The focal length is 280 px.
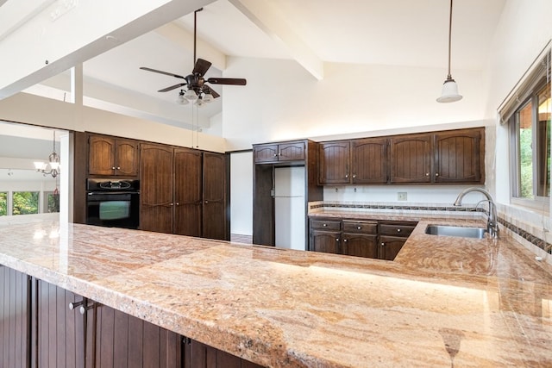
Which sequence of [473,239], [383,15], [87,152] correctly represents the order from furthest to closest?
[87,152] > [383,15] > [473,239]

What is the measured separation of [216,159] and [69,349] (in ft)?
15.8

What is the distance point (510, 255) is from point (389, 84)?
11.0ft

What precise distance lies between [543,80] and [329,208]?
3.38 m

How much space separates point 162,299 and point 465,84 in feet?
14.3

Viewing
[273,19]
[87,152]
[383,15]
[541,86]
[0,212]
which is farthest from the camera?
[0,212]

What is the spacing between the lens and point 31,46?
1.98 meters

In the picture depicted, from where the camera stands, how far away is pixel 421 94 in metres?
3.99

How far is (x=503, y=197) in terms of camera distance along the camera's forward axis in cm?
239

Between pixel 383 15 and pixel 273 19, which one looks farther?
pixel 273 19

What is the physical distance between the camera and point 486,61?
3055mm

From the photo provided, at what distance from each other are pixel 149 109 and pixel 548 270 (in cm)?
727

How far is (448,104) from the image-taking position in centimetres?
384

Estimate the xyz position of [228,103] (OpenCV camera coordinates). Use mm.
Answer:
(-1022, -1713, 5945)

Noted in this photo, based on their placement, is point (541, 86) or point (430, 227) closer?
point (541, 86)

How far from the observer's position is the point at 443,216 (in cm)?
378

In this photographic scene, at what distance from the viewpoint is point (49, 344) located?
1.30m

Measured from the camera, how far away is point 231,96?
590 cm

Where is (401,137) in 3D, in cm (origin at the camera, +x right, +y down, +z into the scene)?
(176, -65, 391)

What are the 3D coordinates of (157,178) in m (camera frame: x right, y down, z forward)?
(-1.98, -0.09, 4.66)

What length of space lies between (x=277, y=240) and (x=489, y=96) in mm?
3832

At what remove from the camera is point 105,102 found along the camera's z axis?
233 inches

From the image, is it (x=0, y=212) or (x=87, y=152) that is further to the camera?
(x=0, y=212)
